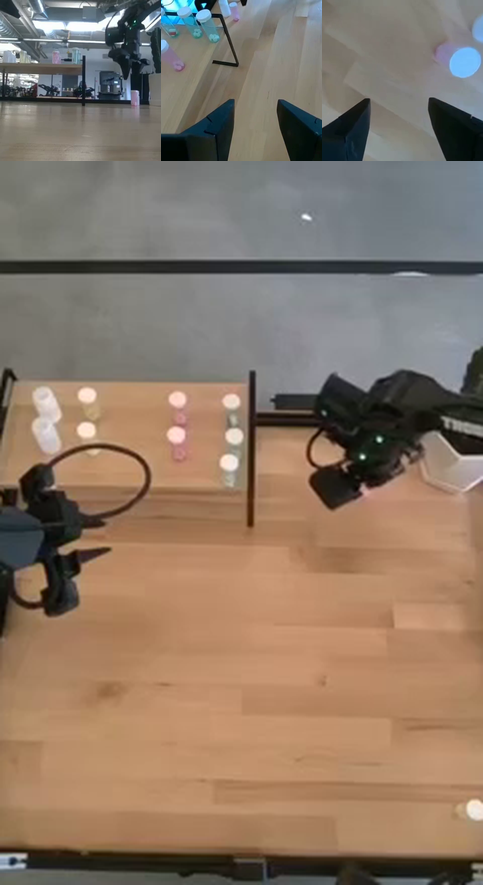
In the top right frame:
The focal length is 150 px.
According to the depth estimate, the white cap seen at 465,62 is 135 millimetres from the camera.
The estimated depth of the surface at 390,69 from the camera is 200 millimetres.
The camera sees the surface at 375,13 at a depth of 176 millimetres.
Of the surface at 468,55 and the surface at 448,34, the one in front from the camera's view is the surface at 468,55.
